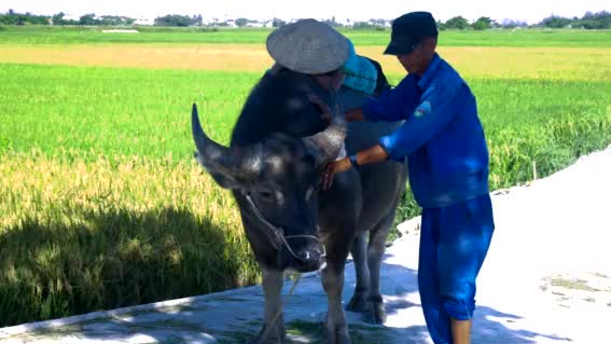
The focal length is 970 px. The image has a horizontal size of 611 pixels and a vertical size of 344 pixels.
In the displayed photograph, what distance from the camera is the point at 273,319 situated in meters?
5.47

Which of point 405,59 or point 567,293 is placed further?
point 567,293

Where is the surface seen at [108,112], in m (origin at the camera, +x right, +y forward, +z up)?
(-4.26, 20.97, 1.28)

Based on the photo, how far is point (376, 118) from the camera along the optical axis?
521 cm

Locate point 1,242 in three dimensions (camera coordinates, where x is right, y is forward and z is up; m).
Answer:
(-2.21, 7.07, -0.51)

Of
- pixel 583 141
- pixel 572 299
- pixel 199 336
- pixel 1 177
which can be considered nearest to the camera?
pixel 199 336

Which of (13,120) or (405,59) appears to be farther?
(13,120)

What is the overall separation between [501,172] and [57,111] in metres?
11.1

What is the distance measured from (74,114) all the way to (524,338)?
15.8 metres

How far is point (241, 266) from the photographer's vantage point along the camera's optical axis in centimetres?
739

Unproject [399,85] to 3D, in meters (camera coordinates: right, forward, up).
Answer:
(0.49, 5.07, 0.45)

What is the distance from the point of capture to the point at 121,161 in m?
12.3

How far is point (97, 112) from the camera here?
20.8m

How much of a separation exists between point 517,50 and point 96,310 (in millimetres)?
65016

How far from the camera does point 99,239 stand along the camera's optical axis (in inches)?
274

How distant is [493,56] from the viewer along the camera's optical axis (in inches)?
2313

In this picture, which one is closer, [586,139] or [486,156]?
[486,156]

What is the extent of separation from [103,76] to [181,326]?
31.6m

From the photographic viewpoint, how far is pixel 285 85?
5.19 metres

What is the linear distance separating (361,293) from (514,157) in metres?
8.01

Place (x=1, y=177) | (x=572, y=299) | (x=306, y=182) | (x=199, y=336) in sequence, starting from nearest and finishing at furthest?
(x=306, y=182) → (x=199, y=336) → (x=572, y=299) → (x=1, y=177)

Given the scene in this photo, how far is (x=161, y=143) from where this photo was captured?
1492 cm

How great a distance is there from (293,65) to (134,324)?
1873 millimetres
